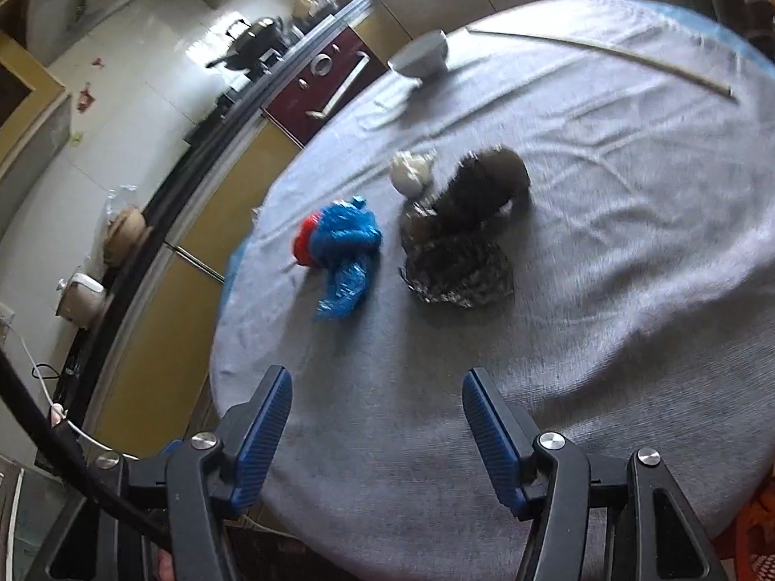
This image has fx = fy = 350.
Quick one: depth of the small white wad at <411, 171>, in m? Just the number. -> 0.350
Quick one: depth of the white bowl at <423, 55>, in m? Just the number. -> 0.488
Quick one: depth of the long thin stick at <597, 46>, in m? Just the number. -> 0.302
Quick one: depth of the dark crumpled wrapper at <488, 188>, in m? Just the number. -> 0.249
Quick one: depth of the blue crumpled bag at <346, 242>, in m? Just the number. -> 0.325
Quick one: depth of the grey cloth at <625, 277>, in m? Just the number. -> 0.180
